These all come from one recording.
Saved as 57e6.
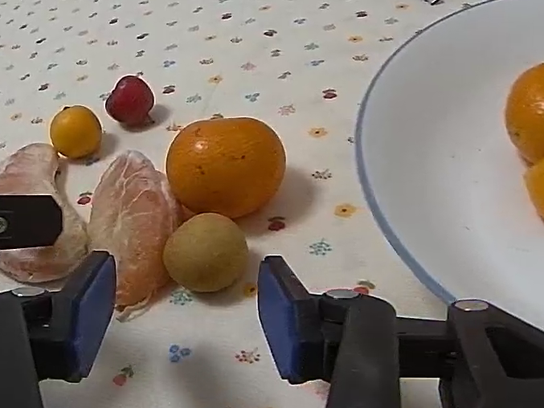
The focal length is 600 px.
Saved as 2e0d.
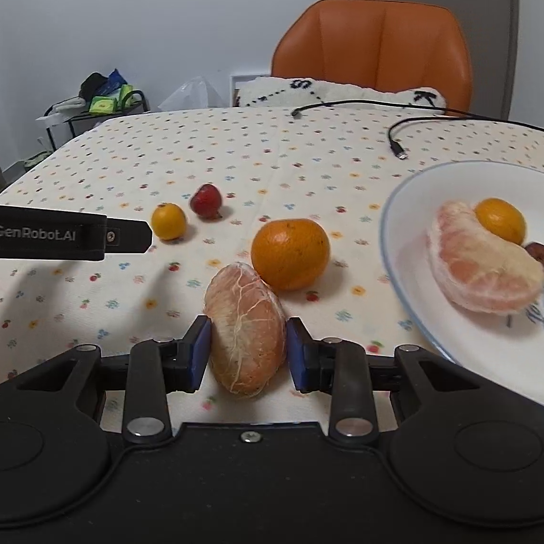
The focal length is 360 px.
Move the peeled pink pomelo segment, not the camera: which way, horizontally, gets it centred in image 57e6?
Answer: right
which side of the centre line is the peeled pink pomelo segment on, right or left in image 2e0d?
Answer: right
